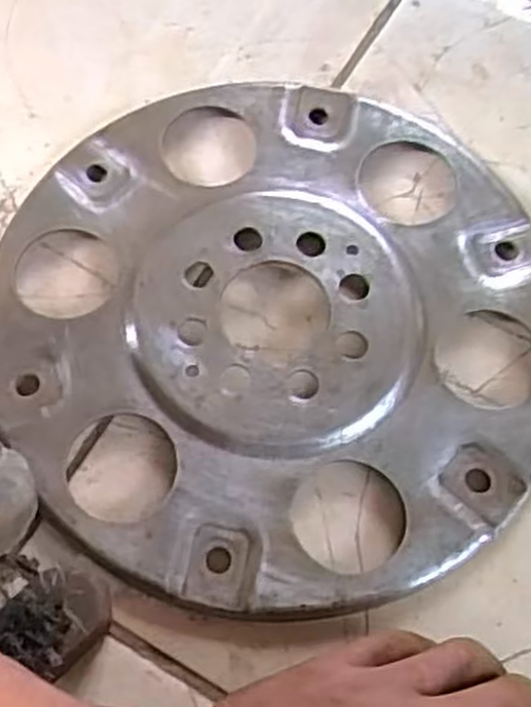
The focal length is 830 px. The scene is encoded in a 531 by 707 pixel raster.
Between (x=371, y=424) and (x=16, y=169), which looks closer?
(x=371, y=424)

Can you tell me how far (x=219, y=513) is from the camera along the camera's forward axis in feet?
1.12

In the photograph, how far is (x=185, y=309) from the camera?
0.37 meters

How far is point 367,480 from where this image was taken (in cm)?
35.5

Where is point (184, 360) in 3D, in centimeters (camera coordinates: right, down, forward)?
(-3.6, 0.3, 36.2)

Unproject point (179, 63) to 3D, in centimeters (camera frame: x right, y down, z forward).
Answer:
(-4.6, -15.2, 44.7)

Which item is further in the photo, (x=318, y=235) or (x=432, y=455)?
(x=318, y=235)

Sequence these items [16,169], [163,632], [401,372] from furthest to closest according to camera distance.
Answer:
[16,169] → [401,372] → [163,632]

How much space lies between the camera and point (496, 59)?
0.45 metres

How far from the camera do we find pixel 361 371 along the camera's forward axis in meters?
0.36

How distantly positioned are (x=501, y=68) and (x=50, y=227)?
0.800 feet

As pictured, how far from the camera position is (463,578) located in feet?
1.12

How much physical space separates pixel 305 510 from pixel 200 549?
4.9 centimetres

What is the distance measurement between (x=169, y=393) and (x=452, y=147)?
0.19 m

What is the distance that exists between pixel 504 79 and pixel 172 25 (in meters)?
0.18

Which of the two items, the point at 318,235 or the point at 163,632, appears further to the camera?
the point at 318,235

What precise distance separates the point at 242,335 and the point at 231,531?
94 mm

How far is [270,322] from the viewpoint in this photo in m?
0.39

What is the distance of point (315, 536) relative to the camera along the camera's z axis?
34.7 centimetres

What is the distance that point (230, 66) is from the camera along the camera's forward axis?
0.45 metres

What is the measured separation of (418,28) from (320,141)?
3.67 inches

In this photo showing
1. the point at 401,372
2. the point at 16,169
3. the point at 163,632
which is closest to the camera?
the point at 163,632

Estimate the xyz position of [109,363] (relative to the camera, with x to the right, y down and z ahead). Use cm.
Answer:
(-6.9, 0.5, 36.4)
